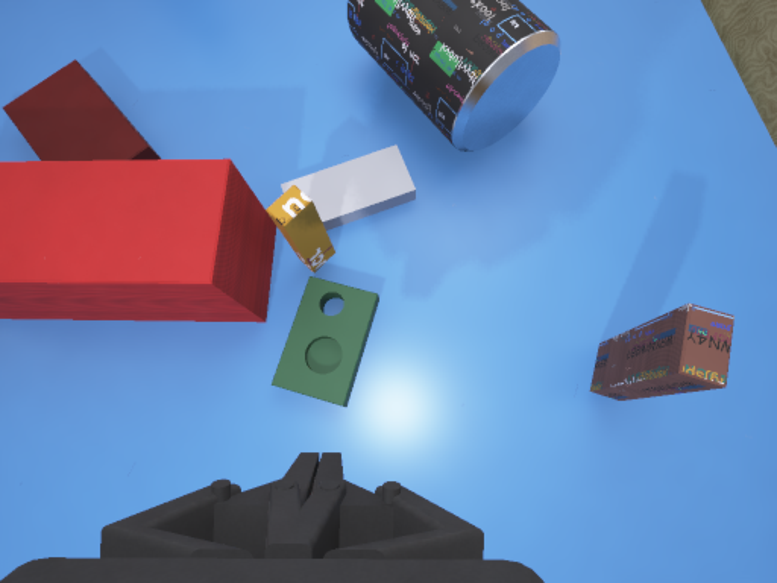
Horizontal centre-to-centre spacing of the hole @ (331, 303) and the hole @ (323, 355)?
Roughly 3cm.
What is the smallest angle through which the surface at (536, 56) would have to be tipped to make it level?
Roughly 89 deg.
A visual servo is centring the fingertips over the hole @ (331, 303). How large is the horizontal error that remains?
Roughly 8cm.
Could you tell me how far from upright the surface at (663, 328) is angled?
Roughly 0 deg.
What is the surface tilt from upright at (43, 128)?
Roughly 90 deg.
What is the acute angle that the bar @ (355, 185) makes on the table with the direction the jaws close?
Roughly 21 deg.
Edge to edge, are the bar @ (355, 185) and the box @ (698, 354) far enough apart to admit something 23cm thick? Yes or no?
No.
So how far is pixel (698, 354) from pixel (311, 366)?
Roughly 17cm.
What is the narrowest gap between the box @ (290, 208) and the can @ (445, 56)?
Roughly 9cm.
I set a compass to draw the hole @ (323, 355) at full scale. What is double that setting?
Roughly 2cm.
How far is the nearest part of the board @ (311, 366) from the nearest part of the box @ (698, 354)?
Roughly 12cm.
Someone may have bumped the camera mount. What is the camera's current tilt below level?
Roughly 73 deg.
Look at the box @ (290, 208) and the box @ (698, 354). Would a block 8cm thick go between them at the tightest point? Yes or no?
Yes.
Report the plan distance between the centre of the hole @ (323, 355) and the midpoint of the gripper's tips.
Roughly 6cm.
